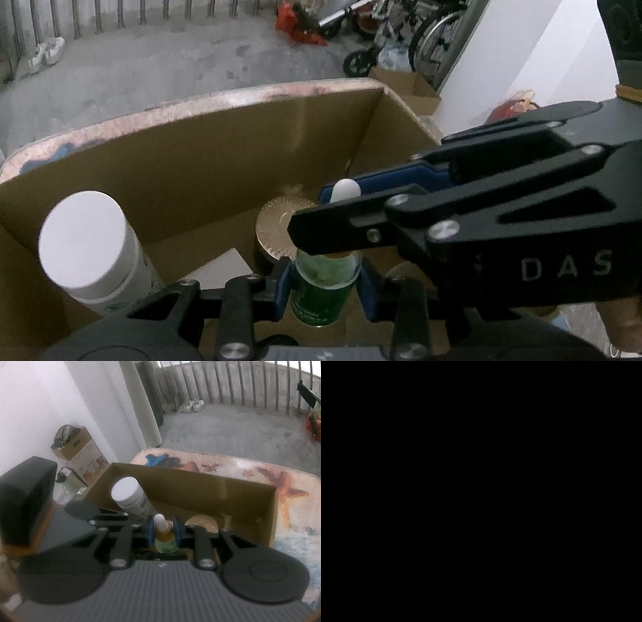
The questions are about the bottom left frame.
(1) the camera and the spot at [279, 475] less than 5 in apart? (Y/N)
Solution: N
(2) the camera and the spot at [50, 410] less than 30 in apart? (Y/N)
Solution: N
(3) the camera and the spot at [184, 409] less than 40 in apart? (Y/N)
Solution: N
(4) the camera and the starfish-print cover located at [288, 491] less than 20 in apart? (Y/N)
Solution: Y
